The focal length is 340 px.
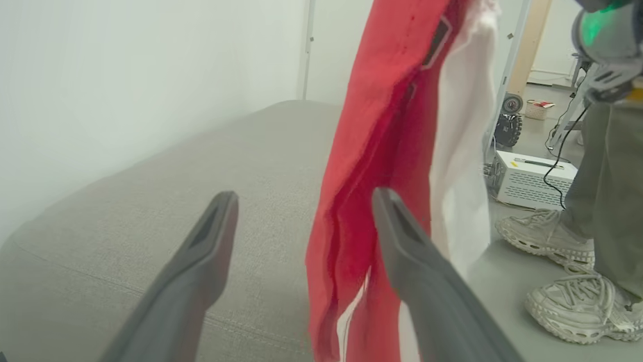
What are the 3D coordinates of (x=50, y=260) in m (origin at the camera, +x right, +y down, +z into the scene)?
(-0.320, 0.094, 0.383)

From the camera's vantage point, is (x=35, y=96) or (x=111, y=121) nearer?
(x=35, y=96)

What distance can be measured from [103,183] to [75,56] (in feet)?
0.83

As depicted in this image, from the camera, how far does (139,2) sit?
2.112 feet

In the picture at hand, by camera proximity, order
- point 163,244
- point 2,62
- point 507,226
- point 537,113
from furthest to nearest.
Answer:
1. point 537,113
2. point 507,226
3. point 2,62
4. point 163,244

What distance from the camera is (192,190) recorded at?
1.679 feet

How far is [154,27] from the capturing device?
699 mm

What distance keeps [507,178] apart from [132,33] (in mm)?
1322

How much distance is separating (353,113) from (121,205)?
0.43 metres

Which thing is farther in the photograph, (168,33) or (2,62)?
(168,33)

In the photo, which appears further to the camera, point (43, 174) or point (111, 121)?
point (111, 121)

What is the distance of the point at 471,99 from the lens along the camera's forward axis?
13.3 cm

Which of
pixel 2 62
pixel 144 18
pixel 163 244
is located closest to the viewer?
pixel 163 244

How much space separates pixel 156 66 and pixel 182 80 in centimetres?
9.7

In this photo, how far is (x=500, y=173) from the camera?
137.1 cm

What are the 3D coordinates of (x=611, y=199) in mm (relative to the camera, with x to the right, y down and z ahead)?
(619, 40, 720)

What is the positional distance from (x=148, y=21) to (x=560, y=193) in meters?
1.44

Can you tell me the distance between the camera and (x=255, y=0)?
1043 millimetres

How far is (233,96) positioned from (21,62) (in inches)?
24.81

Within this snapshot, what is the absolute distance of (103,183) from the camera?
20.85 inches

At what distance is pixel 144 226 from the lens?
422 millimetres

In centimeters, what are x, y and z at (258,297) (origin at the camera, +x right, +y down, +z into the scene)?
(-6.4, 11.9, 34.8)

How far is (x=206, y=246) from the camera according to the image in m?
0.08
